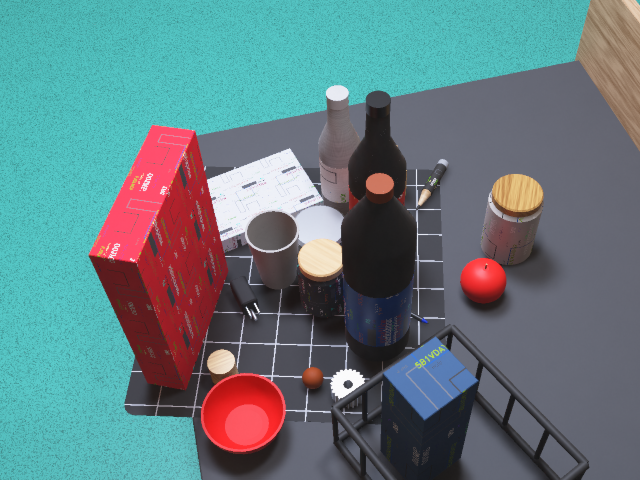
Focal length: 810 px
How far does the gear located at (x=345, y=383) sit from the ball located at (x=312, y=378)?
a: 0.083 meters b: 0.044 meters
b: 0.044 meters
Please tell me the depth of the gear located at (x=345, y=383) as seen from the camera.
a: 0.485 meters b: 1.049 meters
b: 1.049 meters
how far between the box located at (x=426, y=411) and the jar located at (x=512, y=219)
a: 0.576 meters b: 0.151 meters c: 0.236 meters d: 0.368 meters
d: 0.368 meters
Quick check: how far is pixel (x=362, y=300) from pixel (x=221, y=36)?
a: 3.005 meters b: 1.815 meters
b: 1.815 meters
Check if the jar located at (x=512, y=219) is closer to camera than the box located at (x=426, y=411).
a: Yes b: No
b: No
